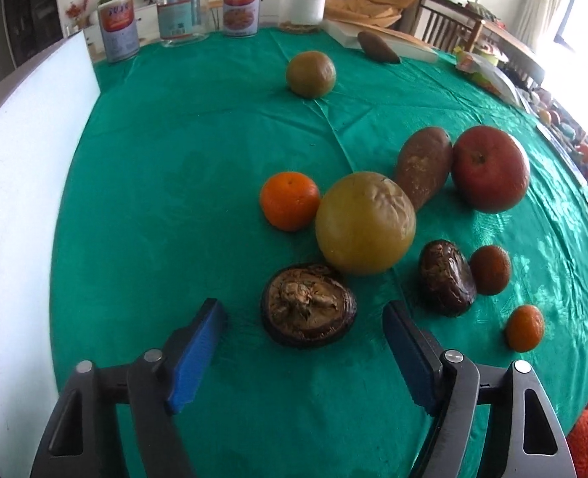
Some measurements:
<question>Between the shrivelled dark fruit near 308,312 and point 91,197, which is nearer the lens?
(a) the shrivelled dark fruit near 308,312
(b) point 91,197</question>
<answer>(a) the shrivelled dark fruit near 308,312</answer>
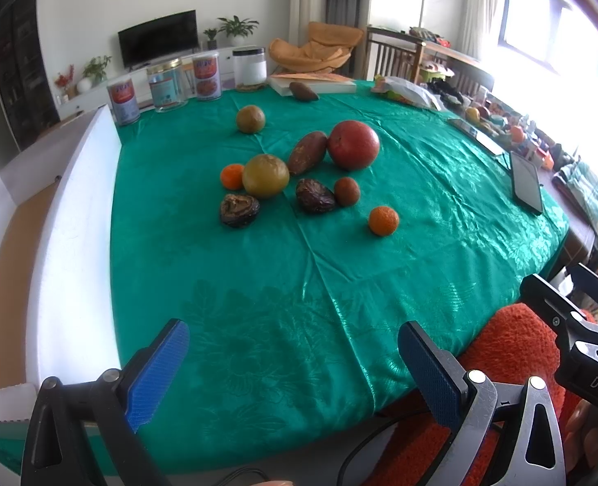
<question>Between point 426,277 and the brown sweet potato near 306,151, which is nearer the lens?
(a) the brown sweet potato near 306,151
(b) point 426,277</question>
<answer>(b) point 426,277</answer>
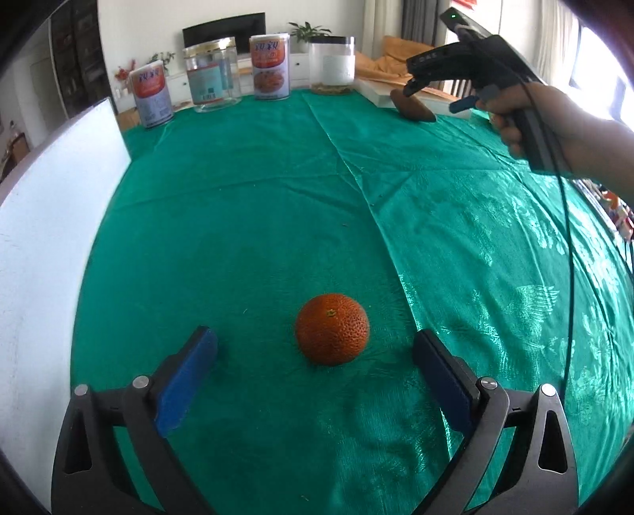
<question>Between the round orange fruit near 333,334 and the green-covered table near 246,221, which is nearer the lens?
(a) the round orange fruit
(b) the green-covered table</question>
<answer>(a) the round orange fruit</answer>
